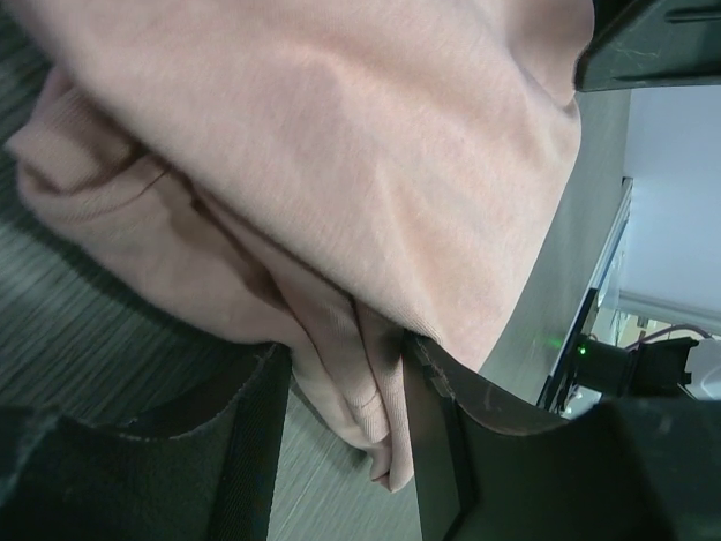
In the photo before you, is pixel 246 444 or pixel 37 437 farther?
pixel 246 444

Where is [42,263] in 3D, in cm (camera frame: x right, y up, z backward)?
(-6.4, 0.1, -9.0)

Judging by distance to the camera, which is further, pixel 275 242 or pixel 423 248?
pixel 423 248

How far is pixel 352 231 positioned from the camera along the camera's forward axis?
12.0 cm

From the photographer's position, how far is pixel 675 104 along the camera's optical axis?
56.9 cm

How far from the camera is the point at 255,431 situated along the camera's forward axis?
0.089m

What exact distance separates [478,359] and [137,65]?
0.173 meters

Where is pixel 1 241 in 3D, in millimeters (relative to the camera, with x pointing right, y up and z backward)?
(-67, 5, -84)

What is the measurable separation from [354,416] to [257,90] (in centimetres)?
11.0

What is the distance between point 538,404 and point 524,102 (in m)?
0.427

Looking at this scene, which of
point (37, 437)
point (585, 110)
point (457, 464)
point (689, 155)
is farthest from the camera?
point (689, 155)

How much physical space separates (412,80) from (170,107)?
0.078 metres

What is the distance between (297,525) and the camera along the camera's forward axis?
183mm

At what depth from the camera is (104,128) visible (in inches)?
3.48

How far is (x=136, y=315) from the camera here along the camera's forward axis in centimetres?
10.8

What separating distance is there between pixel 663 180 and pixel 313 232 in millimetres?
730

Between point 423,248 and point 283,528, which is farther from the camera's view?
point 283,528

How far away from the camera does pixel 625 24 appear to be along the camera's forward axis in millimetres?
163

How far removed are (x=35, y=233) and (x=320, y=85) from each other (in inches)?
2.85

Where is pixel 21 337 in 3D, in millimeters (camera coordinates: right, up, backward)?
(-68, -13, -90)

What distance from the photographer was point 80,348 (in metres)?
0.100

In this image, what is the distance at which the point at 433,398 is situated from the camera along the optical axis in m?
0.089

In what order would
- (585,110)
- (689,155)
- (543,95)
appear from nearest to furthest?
(543,95), (585,110), (689,155)
